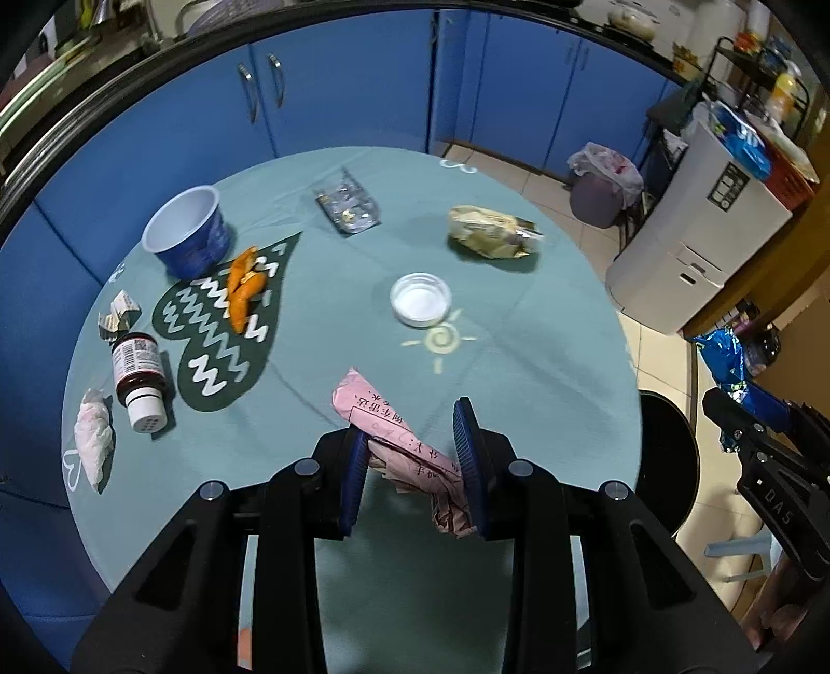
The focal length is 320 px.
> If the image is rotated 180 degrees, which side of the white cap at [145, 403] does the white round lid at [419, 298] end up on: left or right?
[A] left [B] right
A
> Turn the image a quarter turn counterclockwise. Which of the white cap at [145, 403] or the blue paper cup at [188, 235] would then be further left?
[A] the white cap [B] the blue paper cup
B
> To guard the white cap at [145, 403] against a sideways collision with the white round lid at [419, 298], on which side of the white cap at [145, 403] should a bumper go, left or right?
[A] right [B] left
A
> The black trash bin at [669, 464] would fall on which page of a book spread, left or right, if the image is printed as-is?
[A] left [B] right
B
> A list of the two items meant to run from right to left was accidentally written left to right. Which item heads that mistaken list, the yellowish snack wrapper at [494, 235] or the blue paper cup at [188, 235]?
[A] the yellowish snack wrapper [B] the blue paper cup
B
